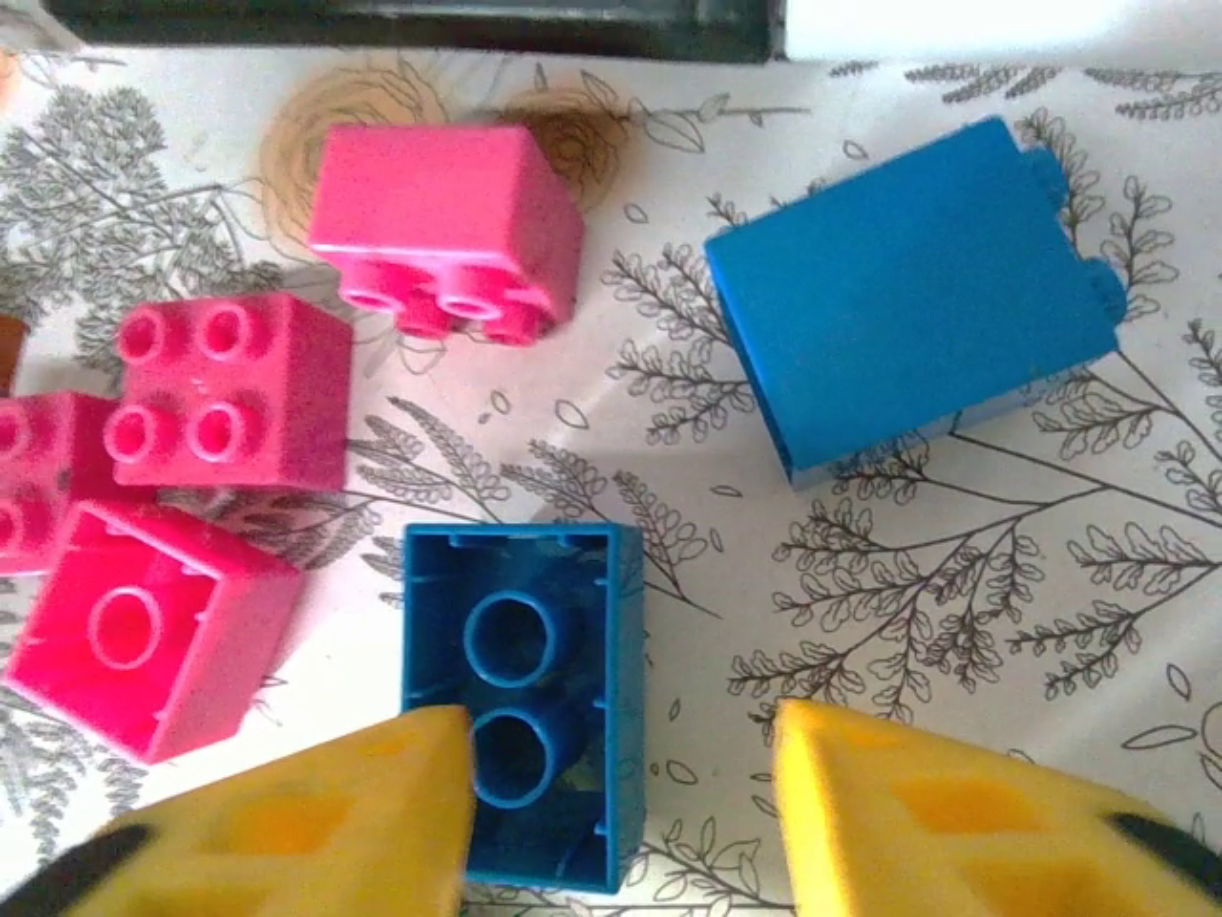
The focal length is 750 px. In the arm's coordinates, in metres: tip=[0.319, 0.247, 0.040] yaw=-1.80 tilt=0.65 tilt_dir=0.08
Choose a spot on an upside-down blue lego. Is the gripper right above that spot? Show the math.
Upside-down blue lego: at (526, 698)
Spot straight below the gripper: (645, 724)
Offset right in the image ~ -0.017 m
Offset up in the image ~ 0.004 m
Image right, in the arm's axes = (cos(yaw), sin(yaw)) = (cos(-1.80), sin(-1.80)) = (-0.227, -0.974)
Image up, in the arm's axes = (-sin(yaw), cos(yaw)) = (0.974, -0.227)
Move = offset right * image right + offset up * image up = -0.017 * (-0.227, -0.974) + 0.004 * (0.974, -0.227) = (0.008, 0.016) m
New position = tip + move = (0.319, 0.247) + (0.008, 0.016) = (0.327, 0.263) m
Distance to move = sqrt(0.008**2 + 0.016**2) = 0.018 m
Lined up (within 0.02 m)? 0.018 < 0.02, so yes
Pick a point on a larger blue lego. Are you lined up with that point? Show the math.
Larger blue lego: at (917, 295)
Spot straight below the gripper: (645, 724)
Offset right in the image ~ 0.038 m
Offset up in the image ~ 0.053 m
Image right, in the arm's axes = (cos(yaw), sin(yaw)) = (cos(-1.80), sin(-1.80)) = (-0.227, -0.974)
Image up, in the arm's axes = (-sin(yaw), cos(yaw)) = (0.974, -0.227)
Move = offset right * image right + offset up * image up = 0.038 * (-0.227, -0.974) + 0.053 * (0.974, -0.227) = (0.043, -0.049) m
New position = tip + move = (0.319, 0.247) + (0.043, -0.049) = (0.362, 0.198) m
Distance to move = sqrt(0.043**2 + (-0.049)**2) = 0.065 m
Lined up (within 0.02 m)? 0.065 >= 0.02, so no
